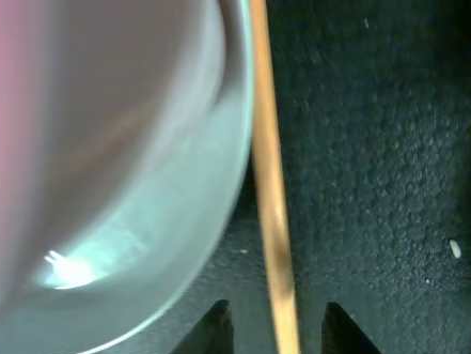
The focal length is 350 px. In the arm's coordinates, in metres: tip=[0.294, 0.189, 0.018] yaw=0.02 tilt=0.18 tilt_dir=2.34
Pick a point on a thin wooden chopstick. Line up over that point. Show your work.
Thin wooden chopstick: pixel (272, 193)
Going straight down, the gripper lands at: (277, 284)
Gap right in the image ≈ -0.001 m
Gap up in the image ≈ 0.031 m
Image right, in the arm's axes = (cos(yaw), sin(yaw)) = (cos(0.02), sin(0.02)) = (1.000, 0.020)
Image up, in the arm's axes = (-sin(yaw), cos(yaw)) = (-0.020, 1.000)
Move = gap right × image right + gap up × image up = -0.001 × (1.000, 0.020) + 0.031 × (-0.020, 1.000) = (-0.002, 0.031) m
Goal = tip + move = (0.294, 0.189) + (-0.002, 0.031) = (0.292, 0.220) m
Distance to move = √((-0.002)² + 0.031²) = 0.031 m
Already lined up (within 0.02 m)? 0.031 ≥ 0.02, so no
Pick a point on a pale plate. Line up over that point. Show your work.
Pale plate: pixel (147, 235)
Going straight down, the gripper lands at: (277, 284)
Gap right in the image ≈ -0.043 m
Gap up in the image ≈ 0.014 m
Image right, in the arm's axes = (cos(yaw), sin(yaw)) = (cos(0.02), sin(0.02)) = (1.000, 0.020)
Image up, in the arm's axes = (-sin(yaw), cos(yaw)) = (-0.020, 1.000)
Move = gap right × image right + gap up × image up = -0.043 × (1.000, 0.020) + 0.014 × (-0.020, 1.000) = (-0.043, 0.013) m
Goal = tip + move = (0.294, 0.189) + (-0.043, 0.013) = (0.251, 0.202) m
Distance to move = √((-0.043)² + 0.013²) = 0.045 m
Already lined up (within 0.02 m)? 0.045 ≥ 0.02, so no
